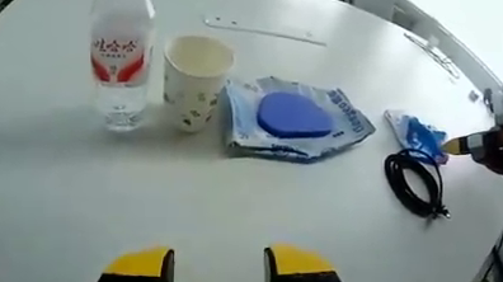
Q: Before I do anything, I need to know how wide the paper cup at (200, 61) is.
A) 5.3 cm
B) 8.4 cm
A: A) 5.3 cm
Q: Depth reading at the paper cup at (200, 61)?
A) 14.1 cm
B) 7.4 cm
C) 26.8 cm
D) 3.9 cm
A: C) 26.8 cm
Q: How long does the paper cup at (200, 61) measure from end to end?
A) 19.3 cm
B) 9.7 cm
A: B) 9.7 cm
